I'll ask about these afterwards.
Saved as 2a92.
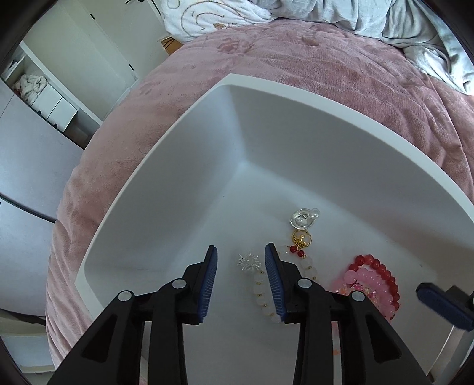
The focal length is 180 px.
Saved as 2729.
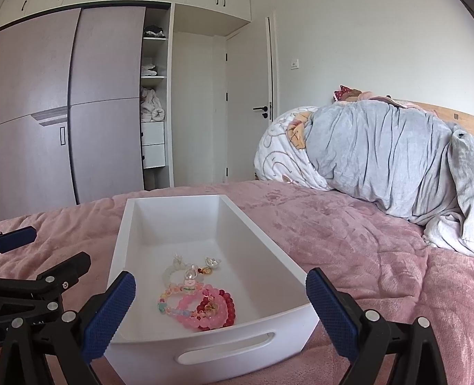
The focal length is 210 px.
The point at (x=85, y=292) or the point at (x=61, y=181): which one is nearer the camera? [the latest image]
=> the point at (x=85, y=292)
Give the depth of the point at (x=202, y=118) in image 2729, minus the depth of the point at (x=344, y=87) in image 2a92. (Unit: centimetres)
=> 221.3 cm
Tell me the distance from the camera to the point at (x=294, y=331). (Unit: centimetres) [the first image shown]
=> 12.6 cm
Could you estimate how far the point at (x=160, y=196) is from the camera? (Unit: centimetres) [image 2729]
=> 56.1 cm
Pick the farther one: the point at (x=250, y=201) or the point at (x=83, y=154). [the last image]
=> the point at (x=83, y=154)
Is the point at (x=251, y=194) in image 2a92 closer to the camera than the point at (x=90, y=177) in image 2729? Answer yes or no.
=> yes
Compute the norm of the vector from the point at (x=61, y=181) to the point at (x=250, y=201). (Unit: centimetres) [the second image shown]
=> 150.7 cm
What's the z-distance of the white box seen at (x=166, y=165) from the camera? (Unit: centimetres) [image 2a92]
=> 10.6 cm
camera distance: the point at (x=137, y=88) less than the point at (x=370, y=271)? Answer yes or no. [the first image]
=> no
